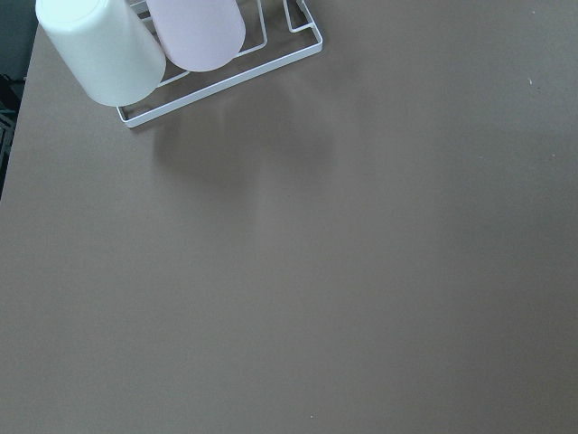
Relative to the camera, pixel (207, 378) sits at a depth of 15.3 inches.
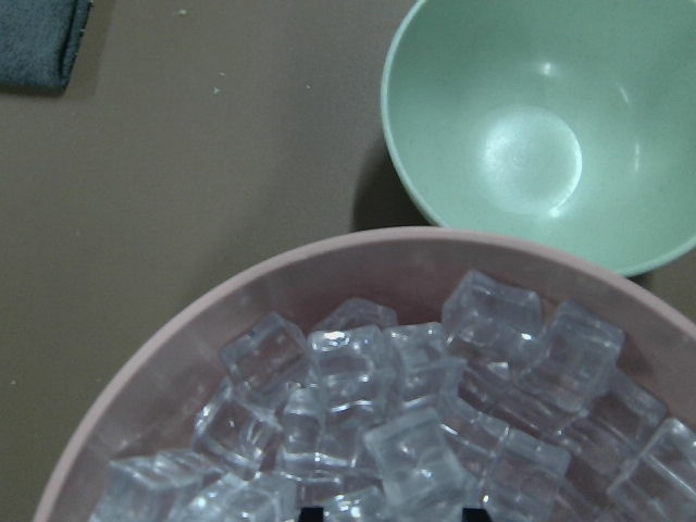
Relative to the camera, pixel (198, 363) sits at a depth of 6.1 inches.
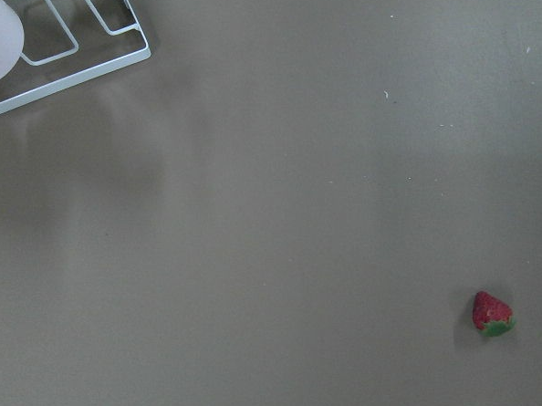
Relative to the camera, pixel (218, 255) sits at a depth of 14.3 inches.
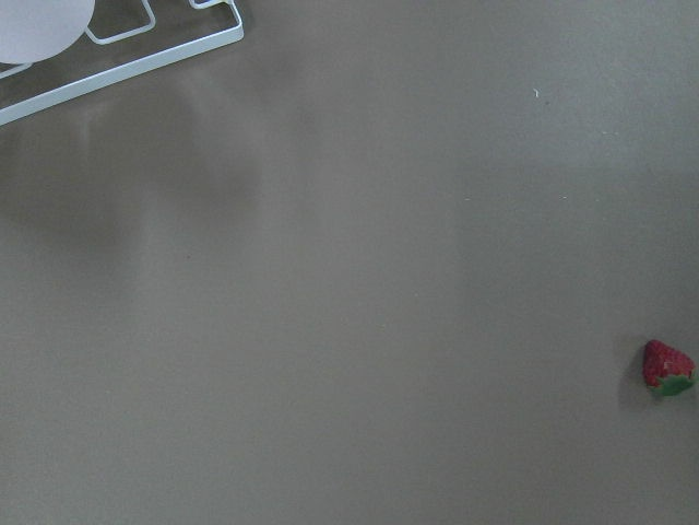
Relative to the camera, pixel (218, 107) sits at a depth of 14.4 inches.
